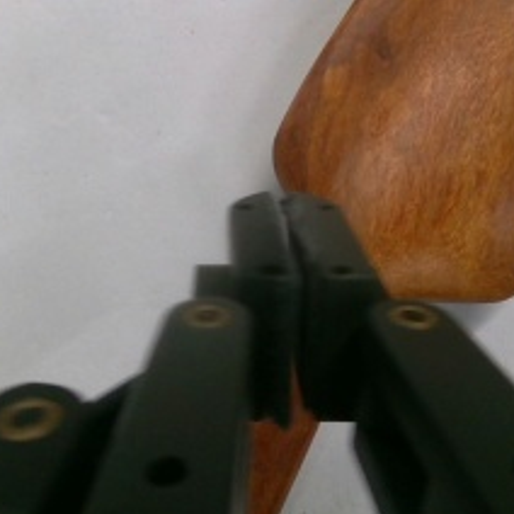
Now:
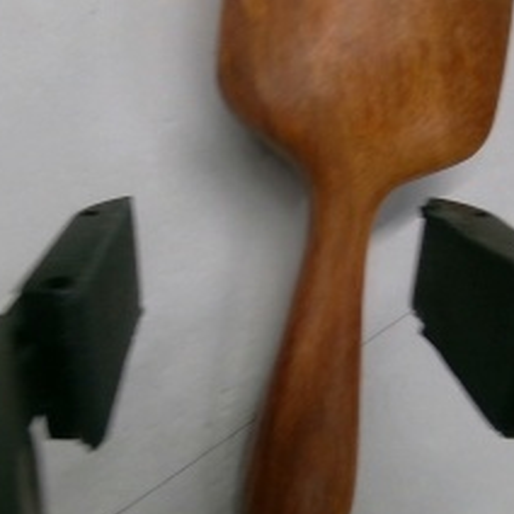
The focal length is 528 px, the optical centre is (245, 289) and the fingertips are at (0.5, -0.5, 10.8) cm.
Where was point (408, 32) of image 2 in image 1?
[469, 158]
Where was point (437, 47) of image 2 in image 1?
[494, 182]
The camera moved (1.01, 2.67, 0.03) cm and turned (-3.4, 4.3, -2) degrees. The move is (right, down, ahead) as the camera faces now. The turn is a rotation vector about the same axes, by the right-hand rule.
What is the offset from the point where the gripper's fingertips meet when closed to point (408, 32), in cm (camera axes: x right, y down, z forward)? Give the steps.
Match in image 1: (469, 158)
Lens distortion: small
With the camera's turn undone = (469, 158) rotated by (3.4, -4.3, 2) degrees = (432, 136)
Parallax in y = 136 - 32 = 104 px
Pixels from centre = 136 - 289 = -153 px
Depth = (focal length * move down - pixels from centre * move ahead) / parallax = (528 * 2.67 - (-153) * 0.03) / 104 = (1409.76 - (-4.59)) / 104 = 1414.35 / 104 = 13.6 cm
Right of the camera = (x - centre x) * depth / focal length = (408 - 245) * 13.6 / 528 = 4.2 cm
Down from the camera = (y - centre y) * depth / focal length = (32 - 289) * 13.6 / 528 = -6.6 cm
From the fingertips = (right, down, depth) - fingertips = (4.2, -6.6, 13.6) - (0.5, -0.5, 10.8) = (3.7, -6.1, 2.8) cm
Between the fingers? no
